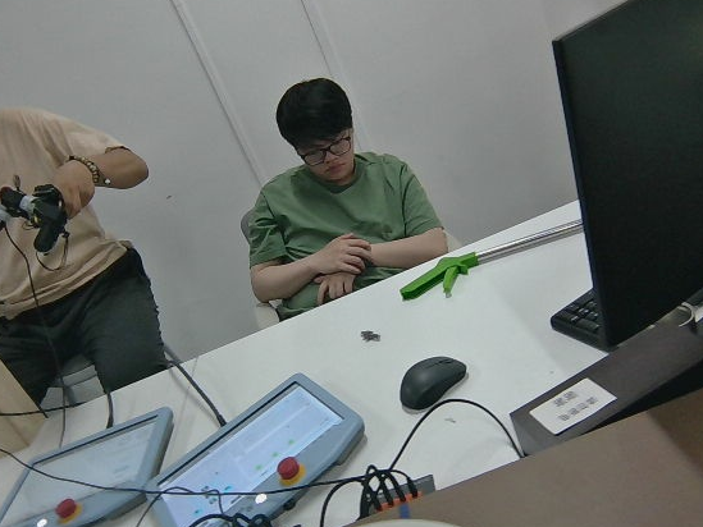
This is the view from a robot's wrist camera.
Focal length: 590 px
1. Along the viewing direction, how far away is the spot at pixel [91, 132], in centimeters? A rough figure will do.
152 cm
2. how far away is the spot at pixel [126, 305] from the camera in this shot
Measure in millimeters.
1512 mm
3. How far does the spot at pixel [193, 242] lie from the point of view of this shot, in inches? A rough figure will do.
96 in
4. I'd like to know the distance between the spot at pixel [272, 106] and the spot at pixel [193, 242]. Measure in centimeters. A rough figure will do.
64 cm
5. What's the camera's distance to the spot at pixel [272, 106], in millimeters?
2267 mm
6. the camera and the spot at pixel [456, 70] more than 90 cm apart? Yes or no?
Yes
